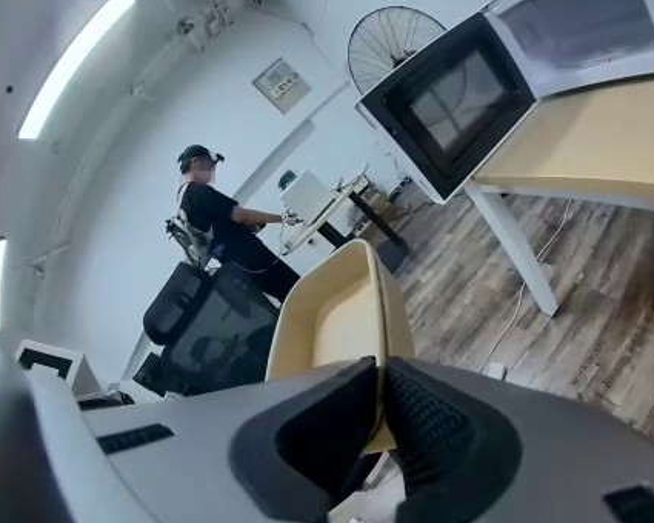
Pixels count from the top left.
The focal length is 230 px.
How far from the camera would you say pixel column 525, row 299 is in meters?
0.82 m
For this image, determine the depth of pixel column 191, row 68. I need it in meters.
2.51 m
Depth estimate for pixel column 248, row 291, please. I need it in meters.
0.96 m
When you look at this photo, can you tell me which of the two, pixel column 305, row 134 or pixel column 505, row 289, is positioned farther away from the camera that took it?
pixel column 305, row 134
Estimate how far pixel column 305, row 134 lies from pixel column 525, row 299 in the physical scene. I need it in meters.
2.99 m
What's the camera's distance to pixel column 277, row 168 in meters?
2.94 m
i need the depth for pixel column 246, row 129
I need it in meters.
2.79 m
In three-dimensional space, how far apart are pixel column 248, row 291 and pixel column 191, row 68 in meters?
3.52 m
